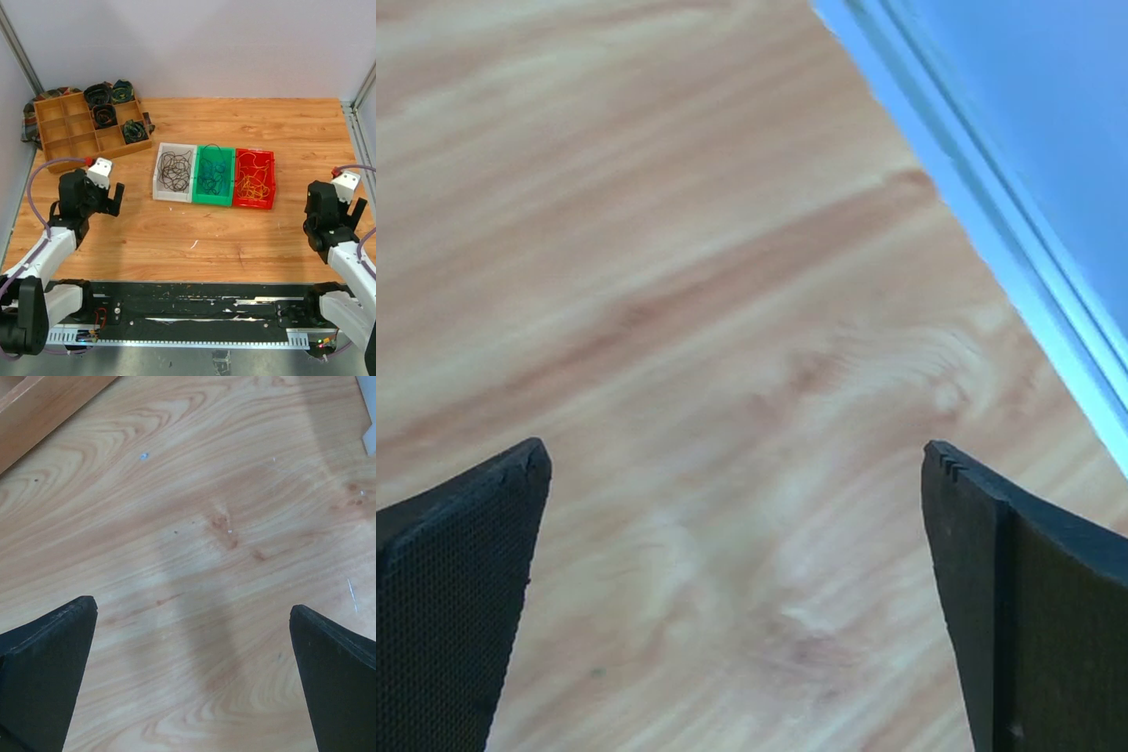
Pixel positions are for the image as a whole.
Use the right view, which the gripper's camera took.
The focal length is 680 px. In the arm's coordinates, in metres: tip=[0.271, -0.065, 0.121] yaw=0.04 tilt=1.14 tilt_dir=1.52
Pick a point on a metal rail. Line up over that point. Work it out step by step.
Metal rail: at (1045, 313)
Spot straight below the gripper: (693, 499)
Gap right in the picture ≈ 0.169 m
Gap up in the picture ≈ 0.091 m
Picture right, in the arm's axes = (cos(yaw), sin(yaw)) = (cos(0.04), sin(0.04)) = (0.999, 0.040)
Picture up, in the arm's axes = (-sin(yaw), cos(yaw)) = (-0.040, 0.999)
Move = gap right × picture right + gap up × picture up = 0.169 × (0.999, 0.040) + 0.091 × (-0.040, 0.999) = (0.165, 0.098) m
Target = tip + move = (0.271, -0.065) + (0.165, 0.098) = (0.436, 0.033) m
Length of the move = √(0.165² + 0.098²) = 0.192 m
Lined up to begin with (within 0.02 m)? 0.192 ≥ 0.02, so no
